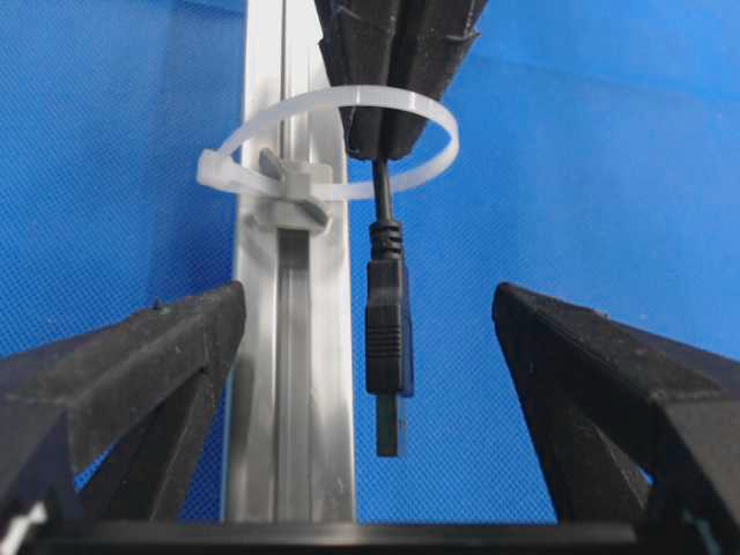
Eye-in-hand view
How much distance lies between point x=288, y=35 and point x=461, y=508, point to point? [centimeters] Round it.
~15 centimeters
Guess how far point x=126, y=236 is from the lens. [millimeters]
Estimated at 207 millimeters.
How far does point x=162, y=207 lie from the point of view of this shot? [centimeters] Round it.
Roughly 21 centimeters.
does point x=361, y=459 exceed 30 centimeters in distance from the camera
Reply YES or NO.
NO.
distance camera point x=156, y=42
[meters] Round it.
It's roughly 0.24 meters from the lens.
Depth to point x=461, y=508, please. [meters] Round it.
Depth: 0.19 meters.
